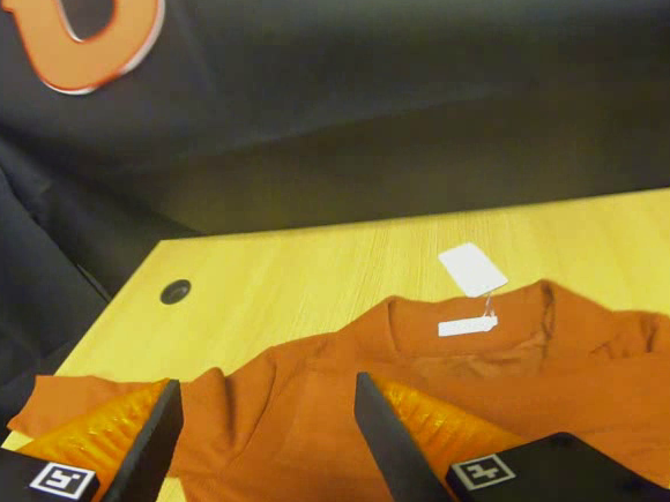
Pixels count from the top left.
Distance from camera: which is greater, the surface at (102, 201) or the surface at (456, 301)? The surface at (102, 201) is the more distant one.
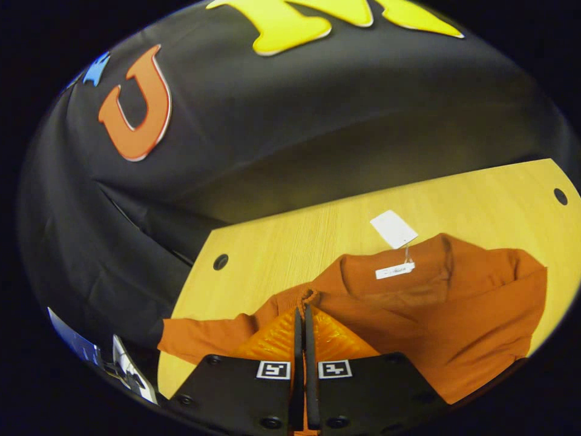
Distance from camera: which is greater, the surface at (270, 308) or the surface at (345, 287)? The surface at (270, 308) is the more distant one.
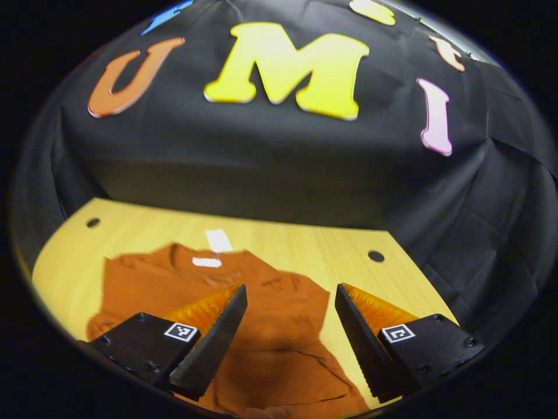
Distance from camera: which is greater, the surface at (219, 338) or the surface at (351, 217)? The surface at (351, 217) is the more distant one.
